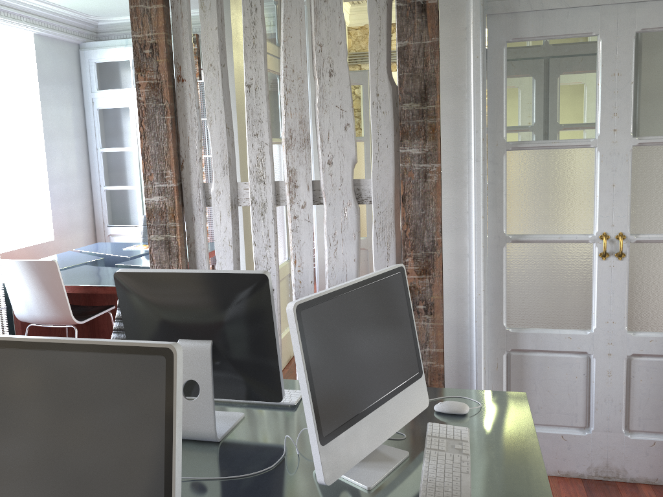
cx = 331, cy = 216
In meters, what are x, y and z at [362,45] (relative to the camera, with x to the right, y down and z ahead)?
(0.32, -1.80, 6.03)

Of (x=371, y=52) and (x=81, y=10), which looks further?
(x=81, y=10)

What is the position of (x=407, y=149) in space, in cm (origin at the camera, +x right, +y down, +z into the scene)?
(34, -30, 255)

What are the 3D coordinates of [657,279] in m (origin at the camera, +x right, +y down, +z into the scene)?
(1.40, 0.27, 2.45)

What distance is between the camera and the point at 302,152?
2.71m

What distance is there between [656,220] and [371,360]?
1637mm

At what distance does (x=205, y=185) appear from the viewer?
9.37 ft

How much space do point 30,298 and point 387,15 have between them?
2.85 meters

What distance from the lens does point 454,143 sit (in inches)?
98.6

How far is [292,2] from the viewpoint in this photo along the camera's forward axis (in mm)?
2623

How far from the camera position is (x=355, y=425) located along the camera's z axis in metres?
1.38

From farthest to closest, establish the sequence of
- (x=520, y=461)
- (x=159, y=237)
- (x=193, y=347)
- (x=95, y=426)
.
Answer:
(x=159, y=237)
(x=193, y=347)
(x=520, y=461)
(x=95, y=426)

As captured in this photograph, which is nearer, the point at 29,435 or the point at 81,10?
the point at 29,435

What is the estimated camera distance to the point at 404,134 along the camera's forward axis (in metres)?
2.55

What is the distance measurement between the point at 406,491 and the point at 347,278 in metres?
1.42

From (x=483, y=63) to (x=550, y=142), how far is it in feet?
1.46

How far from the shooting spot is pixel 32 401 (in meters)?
1.09

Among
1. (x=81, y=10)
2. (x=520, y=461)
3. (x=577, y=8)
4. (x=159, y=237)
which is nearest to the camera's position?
(x=520, y=461)

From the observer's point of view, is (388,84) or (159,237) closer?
(388,84)

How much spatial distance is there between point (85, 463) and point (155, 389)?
0.65ft

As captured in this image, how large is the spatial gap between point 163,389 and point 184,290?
2.10ft

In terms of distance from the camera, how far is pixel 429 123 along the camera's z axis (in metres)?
2.52

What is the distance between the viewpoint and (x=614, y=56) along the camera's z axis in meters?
2.36
